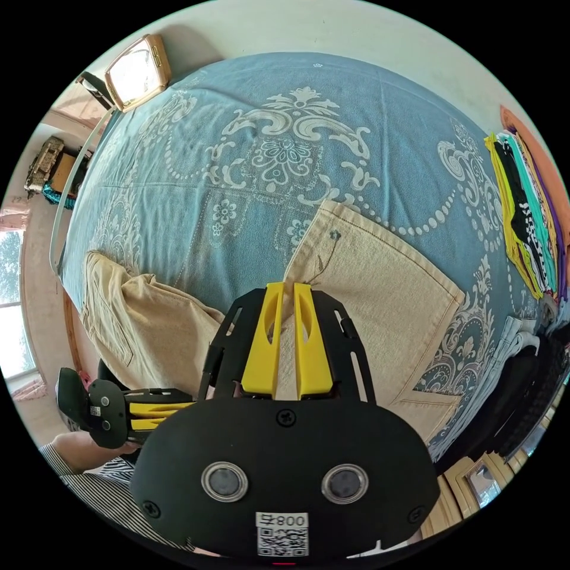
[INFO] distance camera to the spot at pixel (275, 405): 48 millimetres
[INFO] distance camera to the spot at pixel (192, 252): 201 millimetres
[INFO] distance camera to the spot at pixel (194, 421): 40 millimetres
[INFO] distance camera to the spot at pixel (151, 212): 210 millimetres
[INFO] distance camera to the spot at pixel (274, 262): 187 millimetres
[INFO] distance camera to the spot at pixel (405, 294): 165 millimetres
